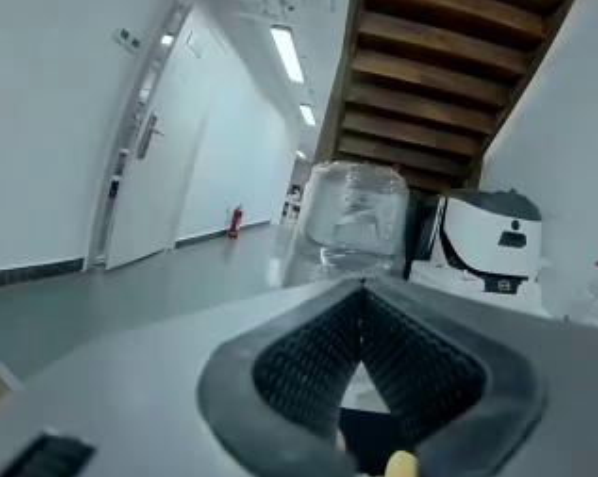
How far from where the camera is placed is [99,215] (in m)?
1.80

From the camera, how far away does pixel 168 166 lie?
89.69 inches

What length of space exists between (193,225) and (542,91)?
10.910 feet

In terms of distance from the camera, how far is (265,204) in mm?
4380

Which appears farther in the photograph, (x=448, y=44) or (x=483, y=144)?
(x=483, y=144)

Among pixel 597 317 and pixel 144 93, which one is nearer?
pixel 597 317

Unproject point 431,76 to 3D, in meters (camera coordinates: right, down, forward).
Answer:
(0.843, -1.021, 1.489)

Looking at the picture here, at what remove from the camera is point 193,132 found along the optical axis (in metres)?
2.42

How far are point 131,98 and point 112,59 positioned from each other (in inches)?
11.77

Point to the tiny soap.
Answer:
[402, 474]

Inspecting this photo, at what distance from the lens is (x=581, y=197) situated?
945mm

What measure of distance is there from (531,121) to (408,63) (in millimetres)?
938

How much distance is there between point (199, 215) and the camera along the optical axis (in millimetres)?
3146

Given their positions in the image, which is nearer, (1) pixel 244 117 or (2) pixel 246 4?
(2) pixel 246 4

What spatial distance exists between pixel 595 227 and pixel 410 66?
1.43 meters

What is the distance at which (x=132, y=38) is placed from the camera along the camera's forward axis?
1411mm

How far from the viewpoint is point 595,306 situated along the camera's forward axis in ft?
2.37

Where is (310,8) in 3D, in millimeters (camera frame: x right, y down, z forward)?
(14, -1867, 1846)
